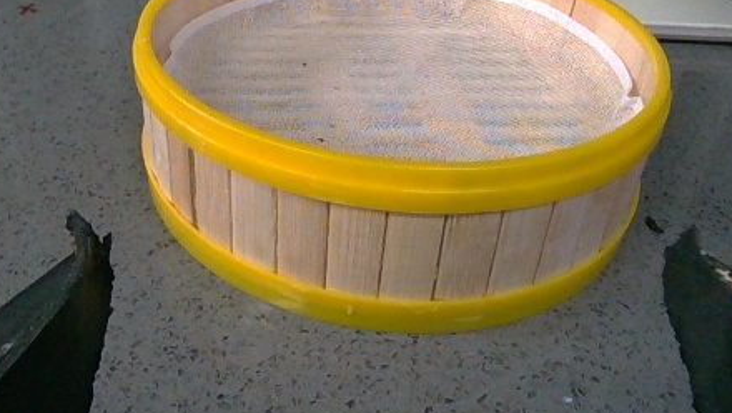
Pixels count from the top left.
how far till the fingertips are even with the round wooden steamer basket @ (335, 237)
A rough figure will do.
approx. 3 inches
